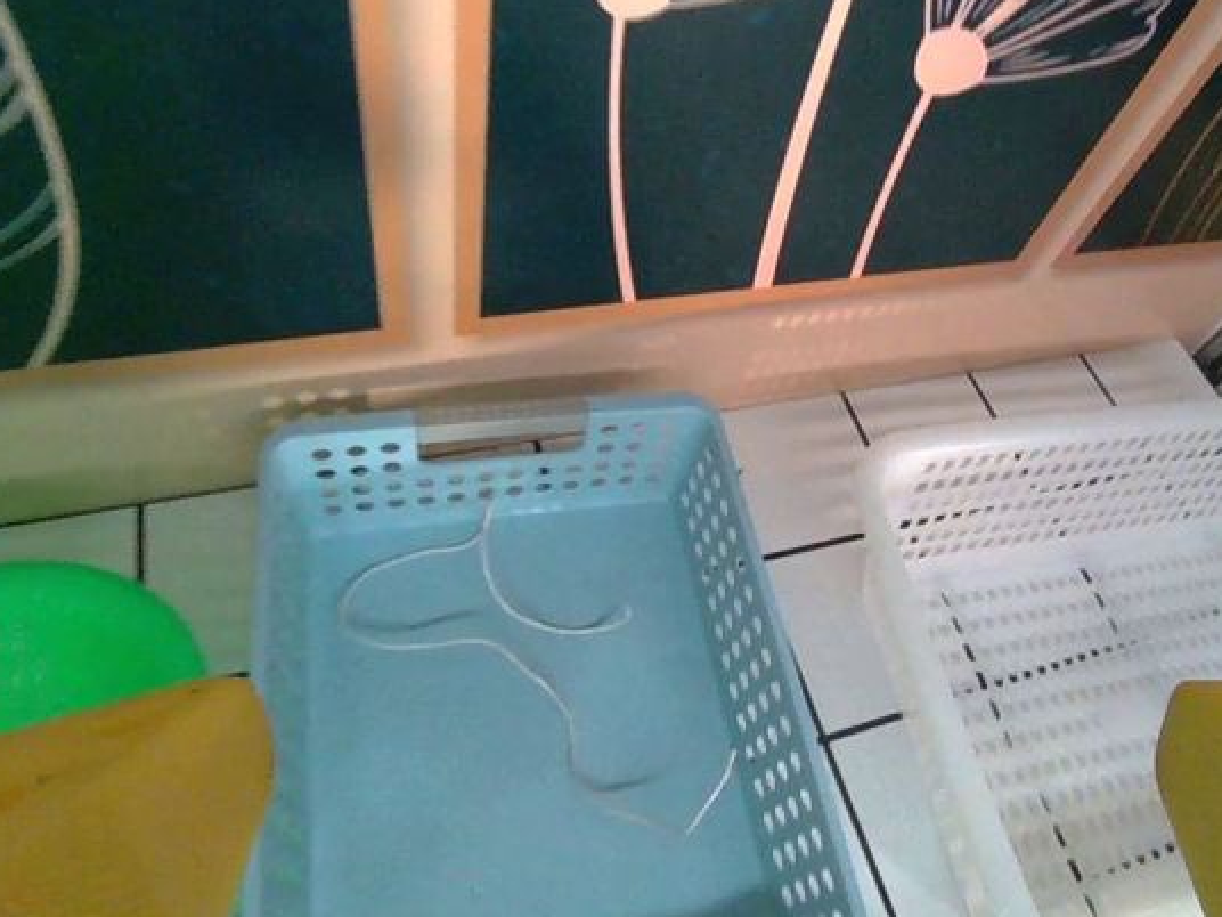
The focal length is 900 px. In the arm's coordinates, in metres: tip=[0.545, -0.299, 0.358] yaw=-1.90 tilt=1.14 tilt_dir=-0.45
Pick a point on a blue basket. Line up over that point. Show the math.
Blue basket: pixel (748, 594)
Spot straight below the gripper: below the picture
Gap right in the picture ≈ 0.088 m
Gap up in the picture ≈ 0.150 m
Picture right, in the arm's axes = (cos(yaw), sin(yaw)) = (cos(-1.90), sin(-1.90)) = (-0.323, -0.946)
Picture up, in the arm's axes = (-sin(yaw), cos(yaw)) = (0.946, -0.323)
Move = gap right × picture right + gap up × picture up = 0.088 × (-0.323, -0.946) + 0.150 × (0.946, -0.323) = (0.113, -0.132) m
New position = tip + move = (0.545, -0.299) + (0.113, -0.132) = (0.658, -0.431) m
Length of the move = √(0.113² + (-0.132)²) = 0.174 m
Lined up already (within 0.02 m)? 0.174 ≥ 0.02, so no
